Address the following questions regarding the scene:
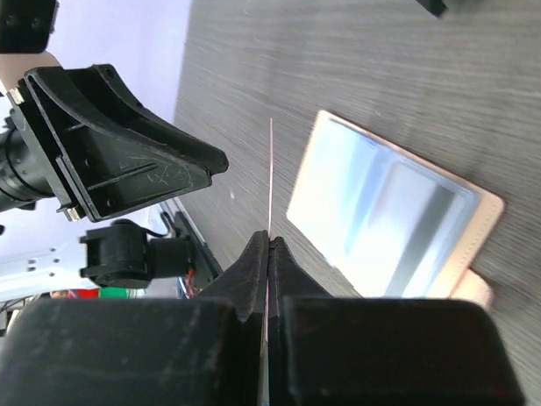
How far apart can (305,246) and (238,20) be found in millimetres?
310

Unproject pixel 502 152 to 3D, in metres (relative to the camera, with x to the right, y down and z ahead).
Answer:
(0.117, -0.026, 0.169)

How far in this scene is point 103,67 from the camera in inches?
9.83

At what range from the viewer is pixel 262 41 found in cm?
38.0

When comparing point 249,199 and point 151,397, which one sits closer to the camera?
point 151,397

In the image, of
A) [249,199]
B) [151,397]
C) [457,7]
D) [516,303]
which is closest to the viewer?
[151,397]

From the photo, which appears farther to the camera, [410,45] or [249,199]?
[249,199]

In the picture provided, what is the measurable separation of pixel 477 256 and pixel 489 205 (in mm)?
28

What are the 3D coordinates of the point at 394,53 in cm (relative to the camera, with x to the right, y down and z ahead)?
(8.3, -10.1, 22.7)

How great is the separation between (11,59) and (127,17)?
48.4 centimetres

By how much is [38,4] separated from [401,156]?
9.98 inches

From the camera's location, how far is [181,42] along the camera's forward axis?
64.2cm

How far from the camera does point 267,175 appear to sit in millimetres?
363

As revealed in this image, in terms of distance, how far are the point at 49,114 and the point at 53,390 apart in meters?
0.220

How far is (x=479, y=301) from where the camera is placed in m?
0.175

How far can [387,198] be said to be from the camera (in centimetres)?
22.5

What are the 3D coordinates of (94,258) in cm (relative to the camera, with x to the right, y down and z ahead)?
(-23.2, 7.3, 45.3)

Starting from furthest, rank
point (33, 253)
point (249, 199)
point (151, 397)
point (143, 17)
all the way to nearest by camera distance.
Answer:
point (143, 17), point (33, 253), point (249, 199), point (151, 397)

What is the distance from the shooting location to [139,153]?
22.0 centimetres

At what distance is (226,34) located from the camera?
1.521ft

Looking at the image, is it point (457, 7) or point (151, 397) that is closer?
point (151, 397)

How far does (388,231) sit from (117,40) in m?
0.634

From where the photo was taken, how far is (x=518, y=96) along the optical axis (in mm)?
163
